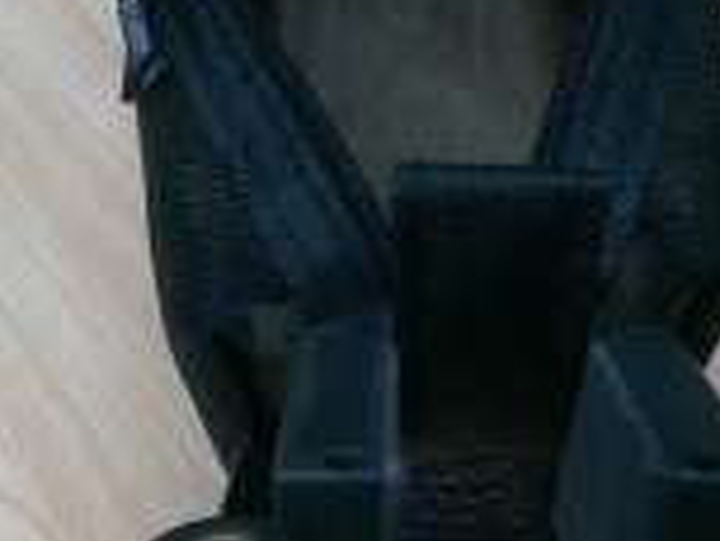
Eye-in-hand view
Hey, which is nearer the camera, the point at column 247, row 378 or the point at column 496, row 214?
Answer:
The point at column 496, row 214
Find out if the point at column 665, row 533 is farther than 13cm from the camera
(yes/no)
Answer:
No
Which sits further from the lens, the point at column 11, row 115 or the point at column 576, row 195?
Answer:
The point at column 11, row 115
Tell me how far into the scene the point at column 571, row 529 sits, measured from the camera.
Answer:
9.7cm
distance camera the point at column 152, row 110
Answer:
11.6cm
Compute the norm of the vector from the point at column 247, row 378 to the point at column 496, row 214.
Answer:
3.9cm
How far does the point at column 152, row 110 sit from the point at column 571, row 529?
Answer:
6.4cm
